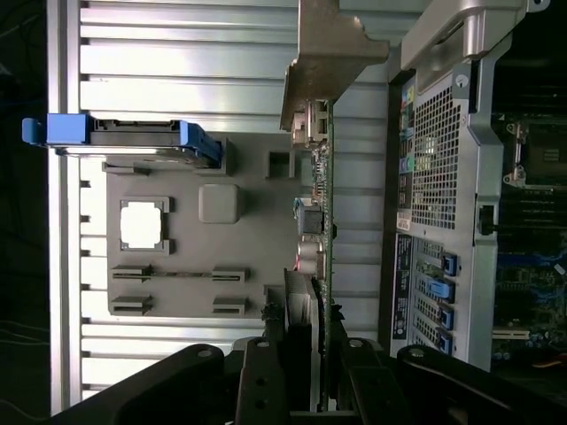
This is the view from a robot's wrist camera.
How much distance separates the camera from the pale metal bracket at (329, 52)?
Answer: About 9.4 centimetres from the camera.
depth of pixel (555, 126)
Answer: 37.3 centimetres or so.
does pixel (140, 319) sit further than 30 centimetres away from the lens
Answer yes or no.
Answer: Yes
